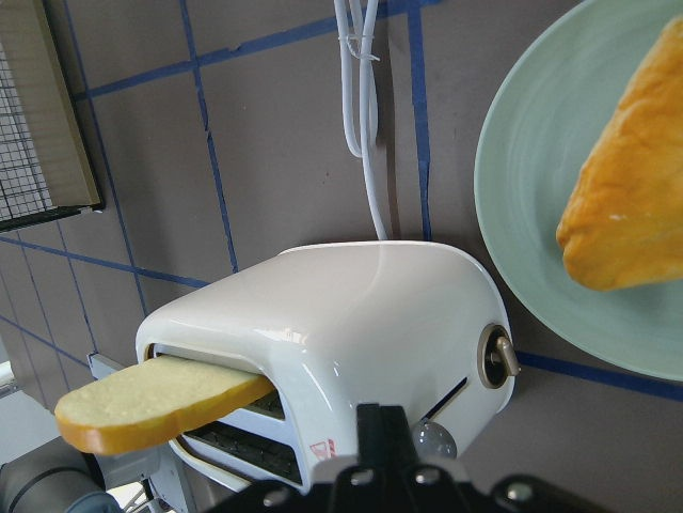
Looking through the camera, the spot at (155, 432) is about 0.237 meters away.
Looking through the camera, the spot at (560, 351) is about 0.320 meters away.
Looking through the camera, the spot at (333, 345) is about 0.237 meters away.
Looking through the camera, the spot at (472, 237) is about 0.339 meters away.
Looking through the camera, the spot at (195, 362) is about 0.308 meters away.
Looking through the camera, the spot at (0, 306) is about 1.316 meters away.
